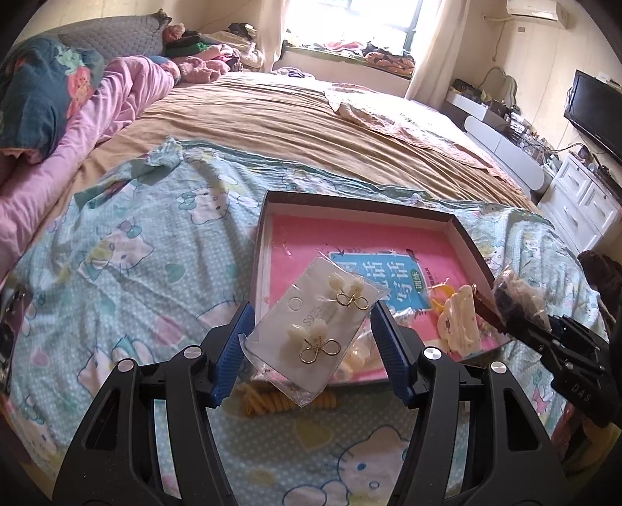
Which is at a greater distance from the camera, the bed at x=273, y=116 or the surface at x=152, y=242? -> The bed at x=273, y=116, it's more distant.
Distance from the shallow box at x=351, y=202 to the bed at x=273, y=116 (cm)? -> Around 47.2 cm, point to point.
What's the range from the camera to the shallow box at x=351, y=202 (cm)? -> 32.1 cm from the camera.
